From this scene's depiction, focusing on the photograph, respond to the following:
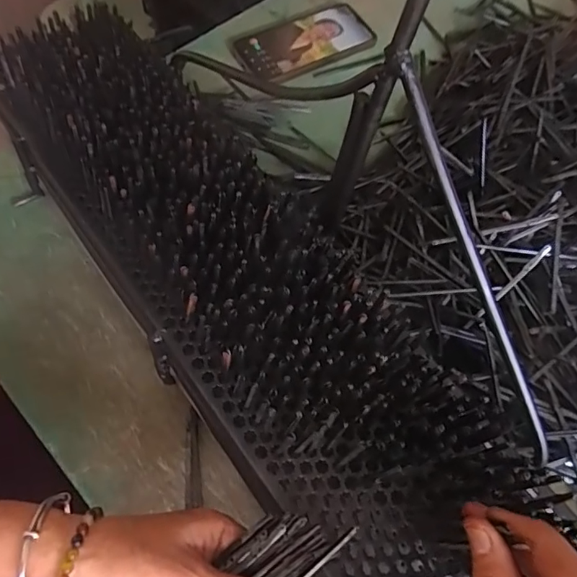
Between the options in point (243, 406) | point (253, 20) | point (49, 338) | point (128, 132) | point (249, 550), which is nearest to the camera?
point (249, 550)

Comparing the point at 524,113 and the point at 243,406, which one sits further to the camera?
the point at 524,113

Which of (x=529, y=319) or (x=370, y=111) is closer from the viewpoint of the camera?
(x=370, y=111)

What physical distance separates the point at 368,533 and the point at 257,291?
16.0cm

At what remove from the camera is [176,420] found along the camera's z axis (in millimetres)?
383

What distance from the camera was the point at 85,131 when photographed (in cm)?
36.7

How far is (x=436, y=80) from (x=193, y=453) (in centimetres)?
48.3

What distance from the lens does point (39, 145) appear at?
16.03 inches

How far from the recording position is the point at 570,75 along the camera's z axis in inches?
21.41

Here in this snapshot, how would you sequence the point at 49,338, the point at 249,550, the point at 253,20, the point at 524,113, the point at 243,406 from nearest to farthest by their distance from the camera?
the point at 249,550, the point at 243,406, the point at 49,338, the point at 524,113, the point at 253,20

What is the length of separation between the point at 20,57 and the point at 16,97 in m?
0.032

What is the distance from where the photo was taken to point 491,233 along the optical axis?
0.428 meters

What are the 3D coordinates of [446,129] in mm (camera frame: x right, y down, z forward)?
(163, -166, 536)

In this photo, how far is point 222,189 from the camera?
13.62 inches

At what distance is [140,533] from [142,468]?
0.413 feet

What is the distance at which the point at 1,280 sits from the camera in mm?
425

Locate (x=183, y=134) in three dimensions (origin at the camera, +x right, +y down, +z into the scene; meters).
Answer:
(-0.080, -0.115, 0.372)

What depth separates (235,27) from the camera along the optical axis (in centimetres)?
59.9

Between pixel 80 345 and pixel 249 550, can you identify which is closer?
pixel 249 550

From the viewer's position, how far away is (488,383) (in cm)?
38.7

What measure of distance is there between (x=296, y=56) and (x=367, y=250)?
26.5 centimetres

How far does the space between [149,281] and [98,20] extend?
25.0 cm

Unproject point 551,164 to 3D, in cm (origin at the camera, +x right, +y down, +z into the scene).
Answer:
(24.5, -11.6, 48.7)
